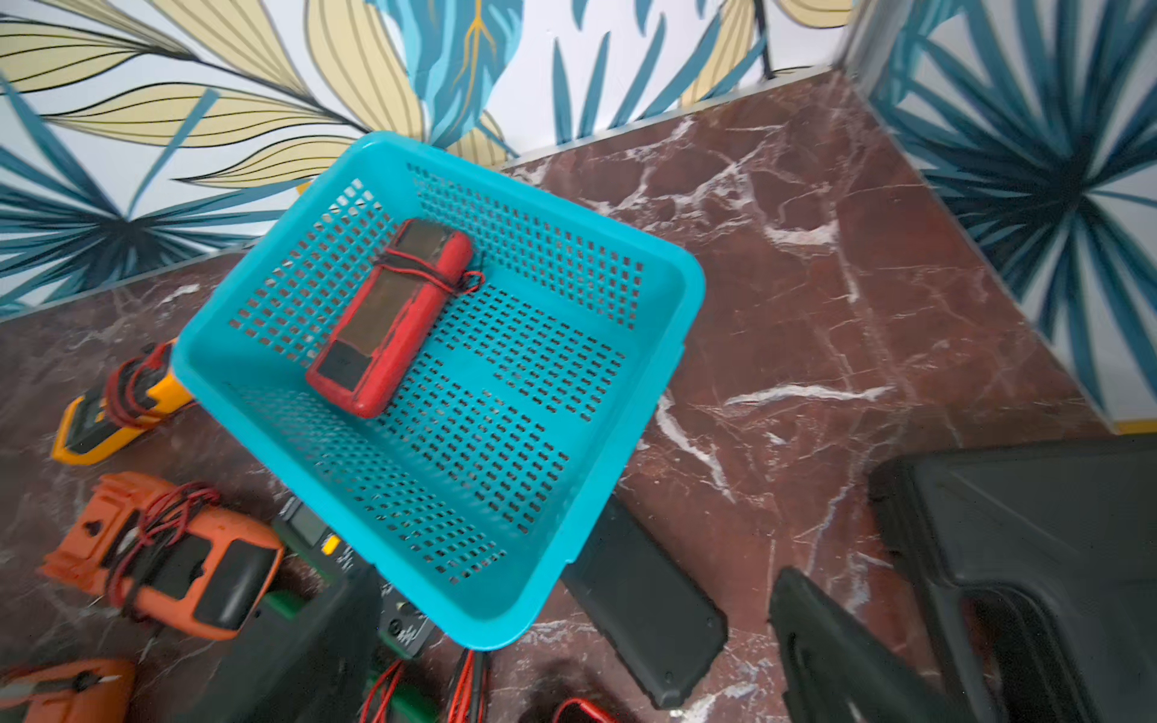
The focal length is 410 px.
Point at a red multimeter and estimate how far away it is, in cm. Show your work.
Pixel: (419, 272)
Edges: (329, 400), (459, 231)
Size in pixels = √((459 - 329)² + (400 - 231)²) = 213 px
Physical size ≈ 18.7 cm
Depth = focal length · physical size / size in pixels = 410 · 18.7 / 213 = 36.0 cm
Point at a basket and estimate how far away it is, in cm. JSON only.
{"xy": [464, 488], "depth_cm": 35.0}
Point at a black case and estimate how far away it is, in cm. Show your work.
Pixel: (660, 621)
Edges: (607, 637), (680, 569)
Size in pixels = √((680 - 607)² + (637 - 569)²) = 100 px
Physical size ≈ 6.2 cm
Depth = focal length · physical size / size in pixels = 410 · 6.2 / 100 = 25.4 cm
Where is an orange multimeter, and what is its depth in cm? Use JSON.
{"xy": [190, 558], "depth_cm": 32.2}
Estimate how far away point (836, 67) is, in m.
0.49
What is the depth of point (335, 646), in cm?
8.0
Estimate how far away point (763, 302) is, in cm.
37.6
